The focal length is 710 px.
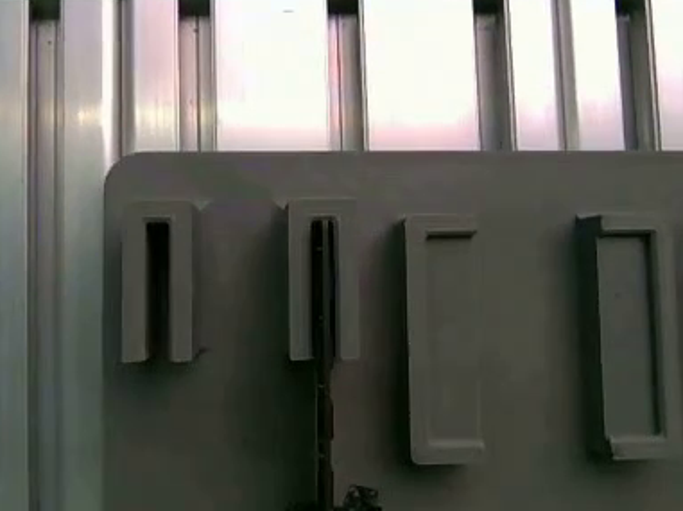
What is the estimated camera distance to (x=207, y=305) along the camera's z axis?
17.6 centimetres

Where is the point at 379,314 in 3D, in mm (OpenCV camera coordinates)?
(9, 15, 181)

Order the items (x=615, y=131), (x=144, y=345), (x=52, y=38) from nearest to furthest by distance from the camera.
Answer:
1. (x=144, y=345)
2. (x=52, y=38)
3. (x=615, y=131)

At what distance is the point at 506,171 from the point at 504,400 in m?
0.058

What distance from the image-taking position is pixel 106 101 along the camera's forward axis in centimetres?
17.8

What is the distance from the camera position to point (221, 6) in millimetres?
183

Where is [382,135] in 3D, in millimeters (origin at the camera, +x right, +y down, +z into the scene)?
(11, -32, 188)

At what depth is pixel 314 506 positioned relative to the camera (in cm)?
16.6

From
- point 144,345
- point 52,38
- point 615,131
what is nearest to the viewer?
point 144,345

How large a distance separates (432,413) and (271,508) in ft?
0.152

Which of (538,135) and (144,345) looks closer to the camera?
(144,345)

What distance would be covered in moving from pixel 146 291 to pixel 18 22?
0.082m

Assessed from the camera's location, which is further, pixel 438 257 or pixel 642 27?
pixel 642 27

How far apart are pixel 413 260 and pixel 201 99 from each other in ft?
0.226

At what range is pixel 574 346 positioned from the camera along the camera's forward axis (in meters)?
0.189

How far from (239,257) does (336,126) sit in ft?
0.142

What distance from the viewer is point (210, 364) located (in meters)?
0.176

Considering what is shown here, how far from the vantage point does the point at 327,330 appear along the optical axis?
15.7cm

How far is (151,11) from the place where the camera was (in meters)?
0.180

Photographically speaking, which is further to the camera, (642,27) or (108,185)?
(642,27)

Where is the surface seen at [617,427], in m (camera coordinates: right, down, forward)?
(0.066, 0.042, 0.181)

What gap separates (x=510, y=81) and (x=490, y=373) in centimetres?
7.7

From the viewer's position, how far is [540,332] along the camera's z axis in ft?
0.615
